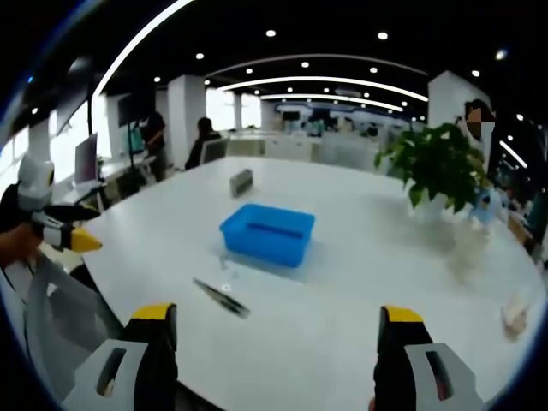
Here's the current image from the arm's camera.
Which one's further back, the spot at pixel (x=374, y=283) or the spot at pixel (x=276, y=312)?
the spot at pixel (x=374, y=283)
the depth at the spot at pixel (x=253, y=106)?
5.07 meters
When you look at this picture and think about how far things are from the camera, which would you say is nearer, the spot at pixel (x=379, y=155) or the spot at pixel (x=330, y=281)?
the spot at pixel (x=330, y=281)
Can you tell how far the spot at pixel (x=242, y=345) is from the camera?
0.19 meters
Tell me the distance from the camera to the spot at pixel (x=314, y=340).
0.20 meters
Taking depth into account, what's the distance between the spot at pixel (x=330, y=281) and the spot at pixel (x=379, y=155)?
0.49 meters
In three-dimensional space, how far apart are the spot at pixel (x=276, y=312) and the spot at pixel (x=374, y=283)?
0.18 meters
